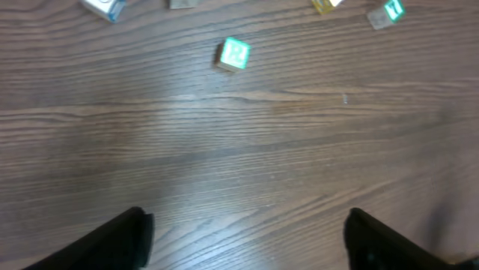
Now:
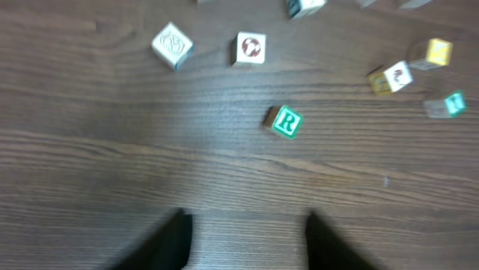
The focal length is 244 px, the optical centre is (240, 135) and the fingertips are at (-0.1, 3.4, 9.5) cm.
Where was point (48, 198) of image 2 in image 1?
[17, 174]
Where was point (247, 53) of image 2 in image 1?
out of view
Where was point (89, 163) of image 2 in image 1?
[49, 132]
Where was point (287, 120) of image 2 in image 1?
[234, 52]
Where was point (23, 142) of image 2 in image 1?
out of view
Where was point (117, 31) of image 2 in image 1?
out of view
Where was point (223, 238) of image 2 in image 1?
[201, 179]
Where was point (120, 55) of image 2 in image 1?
[50, 16]
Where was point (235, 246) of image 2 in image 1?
[214, 184]
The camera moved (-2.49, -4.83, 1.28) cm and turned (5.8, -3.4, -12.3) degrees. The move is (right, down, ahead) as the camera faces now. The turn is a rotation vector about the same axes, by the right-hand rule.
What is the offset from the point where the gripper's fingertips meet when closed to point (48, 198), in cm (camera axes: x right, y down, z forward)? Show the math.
Match in image 1: (17, 174)
Lens distortion: small
Without the rotation = (17, 174) rotated by (-5.8, 3.4, 12.3) degrees = (34, 151)
Parallax in y = 151 - 198 = -47 px
Pixels from centre = 151 - 135 = 16 px
Depth = (focal length * move down - pixels from centre * move ahead) / parallax = (244 * (-4.83) - 16 * 1.28) / (-47) = (-1178.52 - 20.48) / (-47) = -1199 / (-47) = 25.5 cm
Right of the camera ≈ -20.4 cm
Down from the camera ≈ 6.6 cm
Offset = (right, down, depth) - fingertips = (-20.4, 6.6, 25.5) - (-0.1, 3.4, 9.5) = (-20.3, 3.2, 16.0) cm
Between the fingers? no
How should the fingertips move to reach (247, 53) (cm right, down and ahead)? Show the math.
Match in image 1: out of view, so can't triangulate
Depth by eye ≈ 25.9 cm
Right of the camera = (x - centre x) * depth / focal length = (247 - 240) * 25.9 / 244 = 0.7 cm
Down from the camera = (y - centre y) * depth / focal length = (53 - 135) * 25.9 / 244 = -8.7 cm
Offset = (right, down, depth) - fingertips = (0.7, -8.7, 25.9) - (-0.1, 3.4, 9.5) = (0.8, -12.1, 16.4) cm
Between the fingers? no
